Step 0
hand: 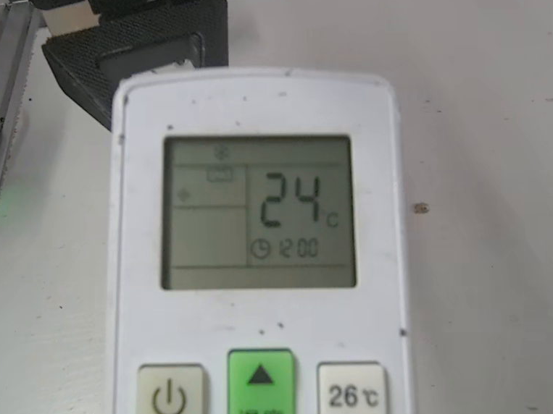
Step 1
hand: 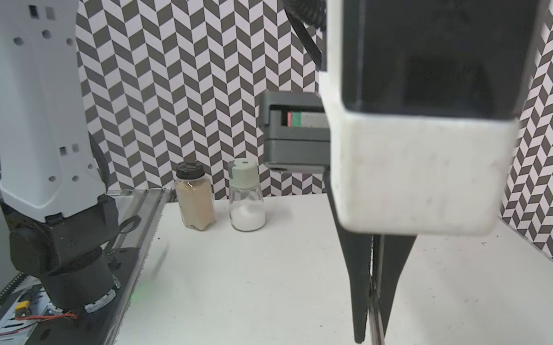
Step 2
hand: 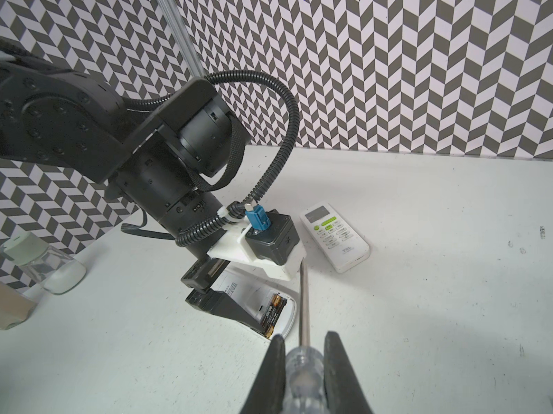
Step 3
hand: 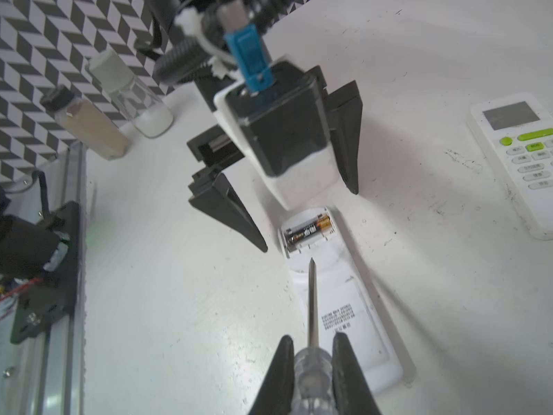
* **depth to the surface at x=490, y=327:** 13.2 cm
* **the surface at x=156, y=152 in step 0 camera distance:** 9.0 cm
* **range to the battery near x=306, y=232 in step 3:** 21.9 cm
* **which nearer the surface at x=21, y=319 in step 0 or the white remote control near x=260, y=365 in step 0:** the white remote control near x=260, y=365 in step 0
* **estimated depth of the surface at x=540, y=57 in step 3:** 23.3 cm
